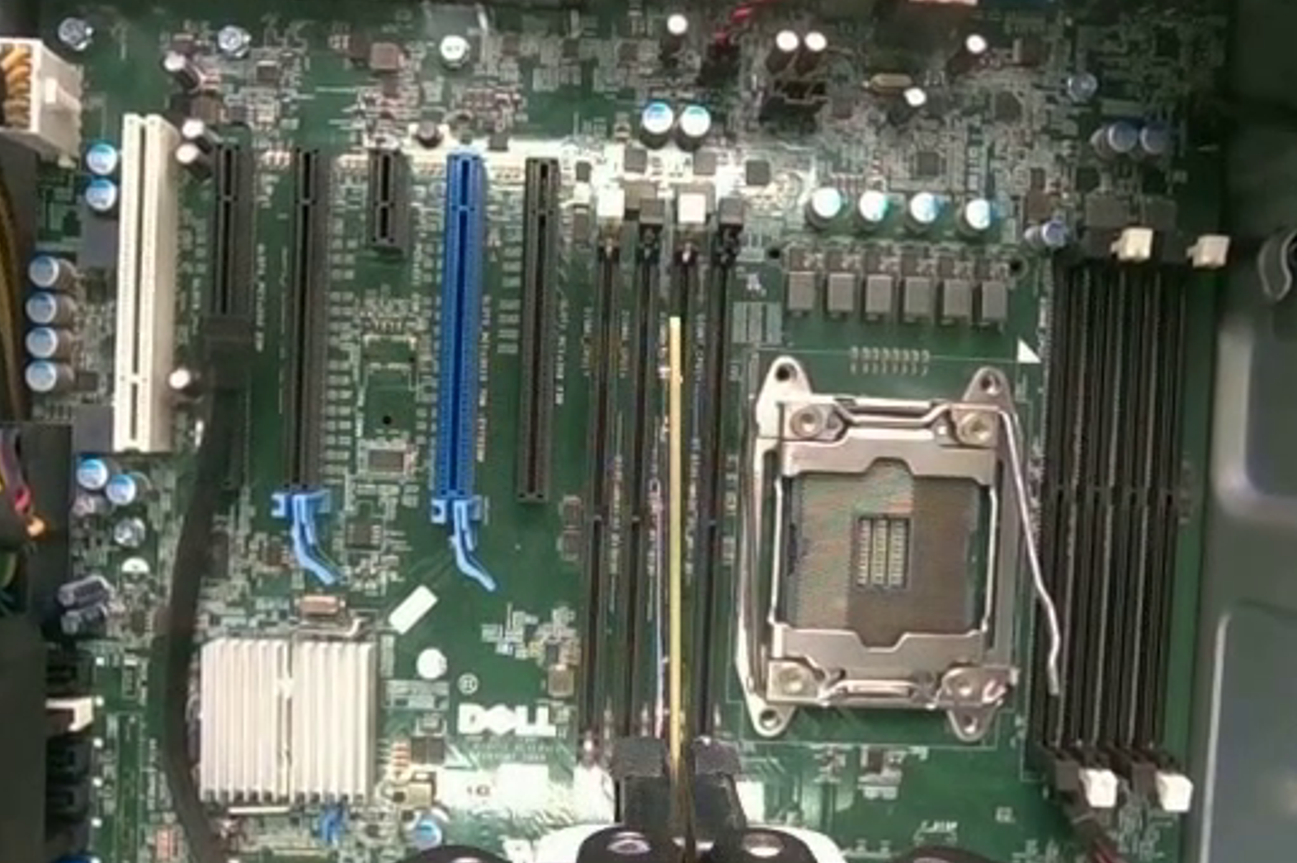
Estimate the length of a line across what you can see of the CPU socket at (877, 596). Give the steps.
Actual span ≈ 8.3 cm
Edge pixels: (873, 705), (885, 398)
Span in the image = √((885 − 873)² + (705 − 398)²) = 307 px
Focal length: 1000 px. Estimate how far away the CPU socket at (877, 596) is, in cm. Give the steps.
Distance = focal length × actual span ÷ span in the image = 1000 × 8.3 ÷ 307 = 27.0 cm
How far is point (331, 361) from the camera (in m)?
0.268
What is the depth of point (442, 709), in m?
0.272
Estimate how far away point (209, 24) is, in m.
0.264
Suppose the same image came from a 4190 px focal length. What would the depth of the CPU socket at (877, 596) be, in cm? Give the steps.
Distance = focal length × actual span ÷ span in the image = 4190 × 8.3 ÷ 307 = 113.3 cm
